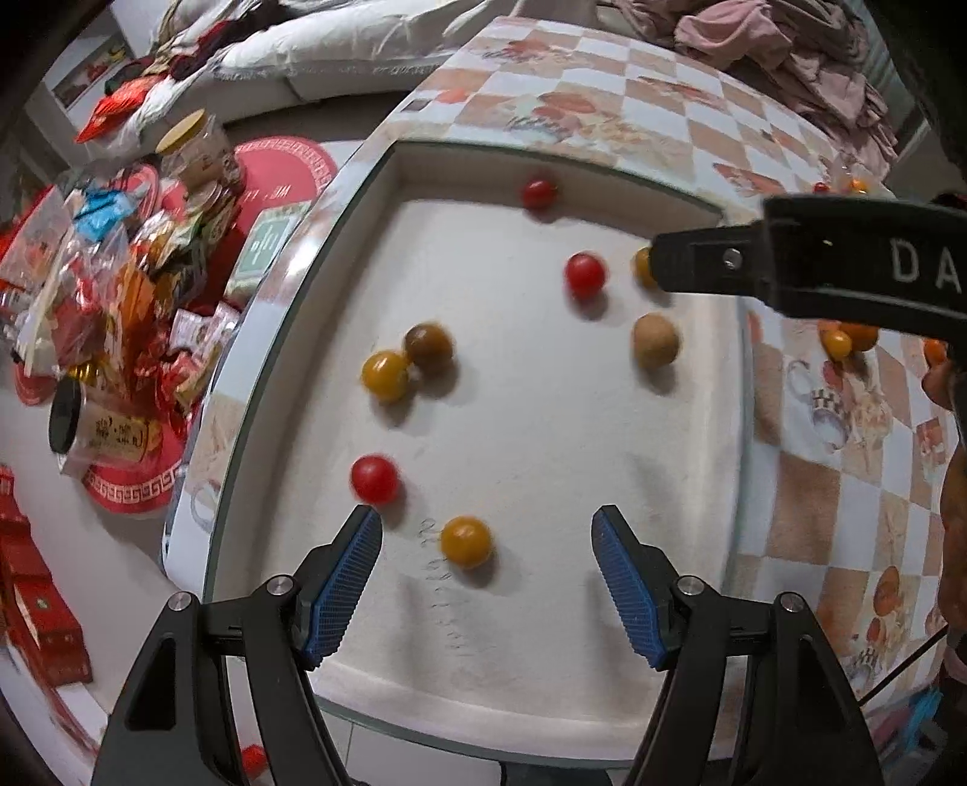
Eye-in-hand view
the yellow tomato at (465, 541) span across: 2 cm
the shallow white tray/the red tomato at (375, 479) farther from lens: The shallow white tray
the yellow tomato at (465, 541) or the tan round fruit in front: The yellow tomato
